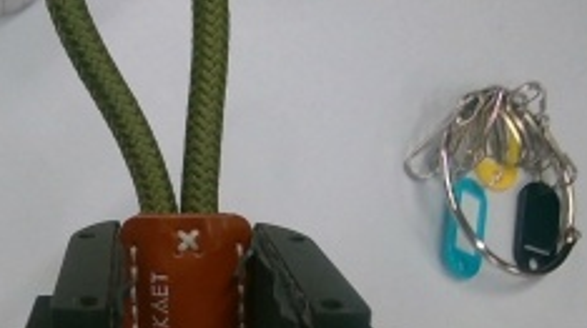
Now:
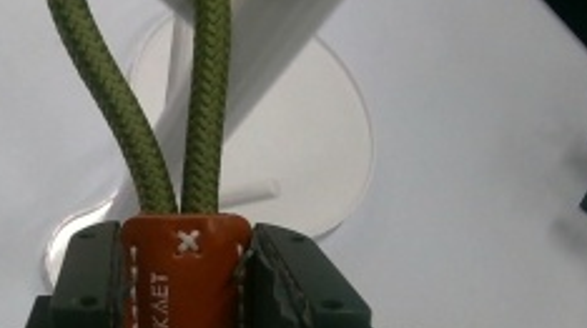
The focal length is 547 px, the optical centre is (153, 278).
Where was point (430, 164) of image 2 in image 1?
out of view
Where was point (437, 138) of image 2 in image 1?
out of view
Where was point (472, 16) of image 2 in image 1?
out of view
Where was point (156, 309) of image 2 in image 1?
moved
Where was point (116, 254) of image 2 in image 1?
on the gripper
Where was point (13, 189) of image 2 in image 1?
out of view
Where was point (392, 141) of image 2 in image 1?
out of view
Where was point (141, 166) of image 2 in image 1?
on the gripper
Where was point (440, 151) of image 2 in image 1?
out of view
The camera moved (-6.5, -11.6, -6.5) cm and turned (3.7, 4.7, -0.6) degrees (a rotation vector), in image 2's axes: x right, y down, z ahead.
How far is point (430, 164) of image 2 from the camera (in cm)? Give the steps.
Match in image 1: out of view, so can't triangulate
Depth ≈ 38.0 cm
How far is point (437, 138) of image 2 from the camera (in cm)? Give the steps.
Match in image 1: out of view, so can't triangulate
Depth ≈ 38.8 cm
